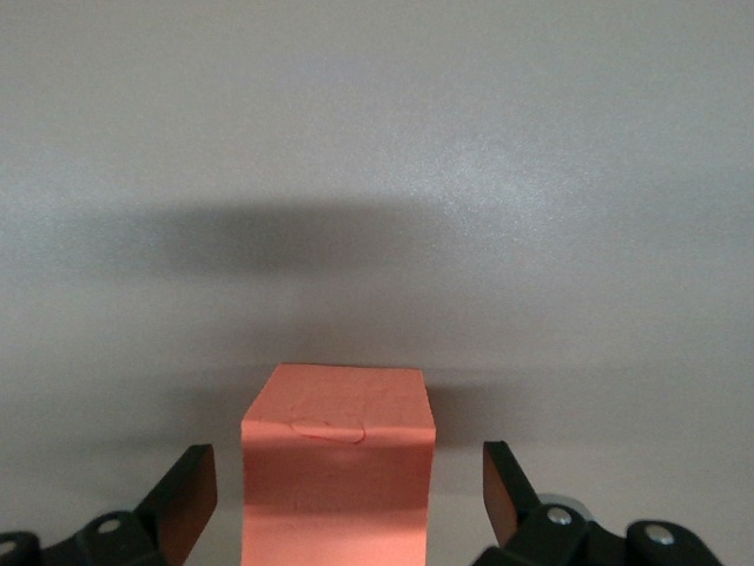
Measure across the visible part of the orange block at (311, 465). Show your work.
True size ≈ 6.1 cm
Opposite edges: (244, 465), (430, 465)
Apparent size = 430 - 244 = 186 px
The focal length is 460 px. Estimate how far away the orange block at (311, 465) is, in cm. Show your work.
Depth = focal length * true size / apparent size = 460 * 6.1 / 186 = 15.1 cm
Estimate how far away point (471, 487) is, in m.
0.212
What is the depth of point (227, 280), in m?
0.198
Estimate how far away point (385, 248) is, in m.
0.196
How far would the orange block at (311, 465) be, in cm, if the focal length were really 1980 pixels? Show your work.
Depth = focal length * true size / apparent size = 1980 * 6.1 / 186 = 64.9 cm
